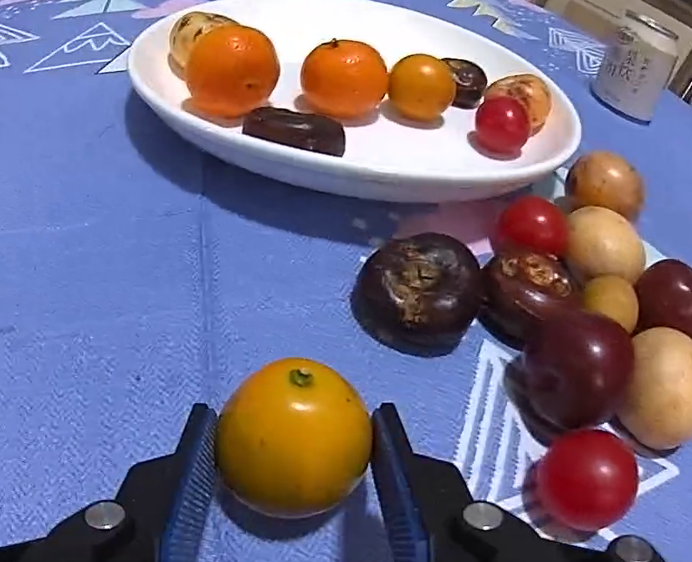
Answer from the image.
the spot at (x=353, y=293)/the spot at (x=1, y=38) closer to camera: the spot at (x=353, y=293)
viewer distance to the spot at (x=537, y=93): 26.5 cm
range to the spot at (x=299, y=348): 16.7 cm
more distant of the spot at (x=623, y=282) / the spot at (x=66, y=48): the spot at (x=66, y=48)
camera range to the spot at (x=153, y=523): 7.2 cm
